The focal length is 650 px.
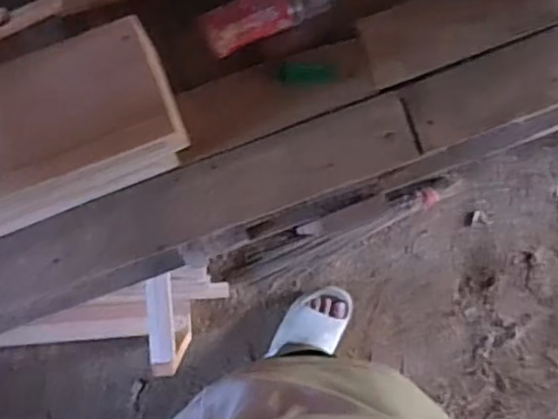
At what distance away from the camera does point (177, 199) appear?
31.17 inches

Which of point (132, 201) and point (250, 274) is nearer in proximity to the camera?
point (132, 201)

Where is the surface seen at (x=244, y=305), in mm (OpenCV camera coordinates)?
(-77, 208, 1400)

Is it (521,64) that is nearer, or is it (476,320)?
(521,64)

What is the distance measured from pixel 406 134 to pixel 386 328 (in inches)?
28.15

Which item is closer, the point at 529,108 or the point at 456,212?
the point at 529,108

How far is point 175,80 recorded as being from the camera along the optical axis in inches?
31.93

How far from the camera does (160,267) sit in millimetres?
821

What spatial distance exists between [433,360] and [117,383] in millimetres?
686

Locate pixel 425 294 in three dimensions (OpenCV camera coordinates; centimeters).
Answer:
(31.4, 18.5, 141.6)

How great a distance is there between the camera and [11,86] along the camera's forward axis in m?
0.532

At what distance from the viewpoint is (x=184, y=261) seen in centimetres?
81.7

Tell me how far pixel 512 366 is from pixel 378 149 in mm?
839

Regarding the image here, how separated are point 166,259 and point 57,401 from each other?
0.753 m

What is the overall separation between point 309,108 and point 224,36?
136 mm

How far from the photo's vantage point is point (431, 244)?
1.414 metres

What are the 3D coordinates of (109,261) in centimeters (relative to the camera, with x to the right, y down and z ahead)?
(-21.5, 6.6, 80.9)

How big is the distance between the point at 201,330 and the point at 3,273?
0.644m

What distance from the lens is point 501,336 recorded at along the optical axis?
142.0 cm

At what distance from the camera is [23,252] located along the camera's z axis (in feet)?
2.575

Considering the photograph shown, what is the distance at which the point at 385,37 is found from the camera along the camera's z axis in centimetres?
79.2
